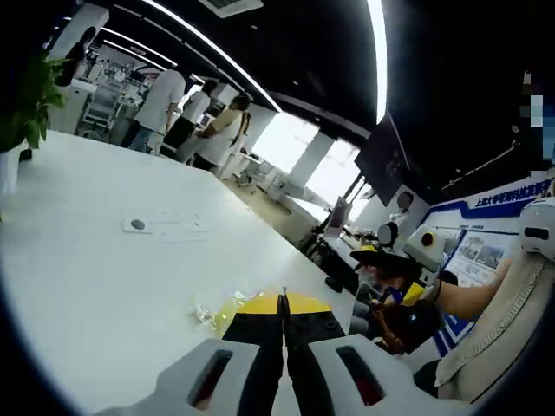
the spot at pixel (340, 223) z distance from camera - 44.7 in
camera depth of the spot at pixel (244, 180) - 190.0 in
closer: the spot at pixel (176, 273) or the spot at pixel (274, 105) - the spot at pixel (176, 273)
